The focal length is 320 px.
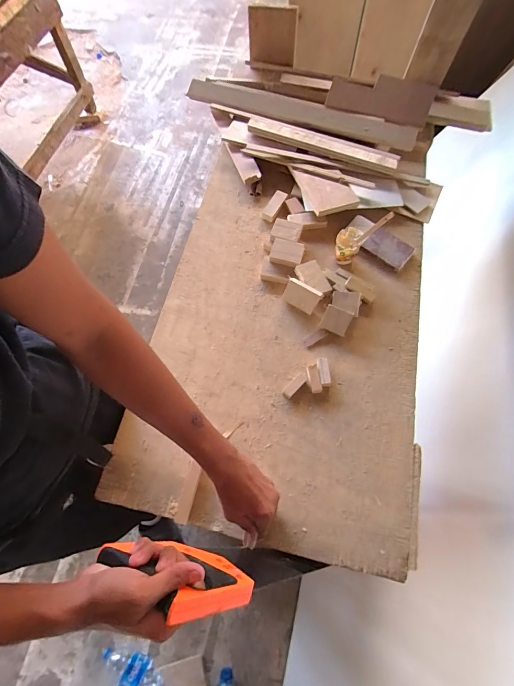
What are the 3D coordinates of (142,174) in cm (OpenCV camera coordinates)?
(-67.6, -99.1, 190.2)

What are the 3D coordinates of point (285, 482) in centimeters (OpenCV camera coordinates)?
(4.8, 23.8, 55.2)

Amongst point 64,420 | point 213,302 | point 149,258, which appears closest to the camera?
point 64,420

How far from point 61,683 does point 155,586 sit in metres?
1.25

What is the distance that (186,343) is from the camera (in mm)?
656

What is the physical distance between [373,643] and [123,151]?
99.05 inches

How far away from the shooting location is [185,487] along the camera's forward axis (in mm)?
555

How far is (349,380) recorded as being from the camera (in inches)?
24.03

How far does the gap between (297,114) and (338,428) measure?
75.9 cm

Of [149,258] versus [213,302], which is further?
[149,258]

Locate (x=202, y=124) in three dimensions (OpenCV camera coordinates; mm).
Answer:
(-345, -1390, 2060)

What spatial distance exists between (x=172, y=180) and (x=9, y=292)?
1.86 meters

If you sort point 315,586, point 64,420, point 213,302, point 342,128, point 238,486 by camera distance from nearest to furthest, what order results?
point 64,420
point 238,486
point 213,302
point 342,128
point 315,586

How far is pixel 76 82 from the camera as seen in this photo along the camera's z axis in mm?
1921

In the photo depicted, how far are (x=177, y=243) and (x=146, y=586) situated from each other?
1.64 meters

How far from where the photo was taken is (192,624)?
3.588ft

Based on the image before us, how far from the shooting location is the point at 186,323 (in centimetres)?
67.2

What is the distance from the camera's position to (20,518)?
16.78 inches

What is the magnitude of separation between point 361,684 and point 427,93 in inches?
58.30

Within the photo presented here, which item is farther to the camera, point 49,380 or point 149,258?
point 149,258

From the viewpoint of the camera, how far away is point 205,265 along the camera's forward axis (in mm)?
720

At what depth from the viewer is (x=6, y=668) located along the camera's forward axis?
106.1cm
